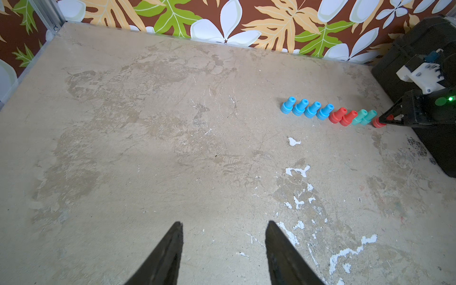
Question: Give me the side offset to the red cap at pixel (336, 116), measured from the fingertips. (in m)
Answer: right 0.283 m

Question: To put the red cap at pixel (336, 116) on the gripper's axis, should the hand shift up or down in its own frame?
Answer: down

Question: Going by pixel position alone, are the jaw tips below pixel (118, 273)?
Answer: no

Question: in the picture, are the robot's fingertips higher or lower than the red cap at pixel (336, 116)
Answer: lower

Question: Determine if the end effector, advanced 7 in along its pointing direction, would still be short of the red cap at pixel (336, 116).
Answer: yes

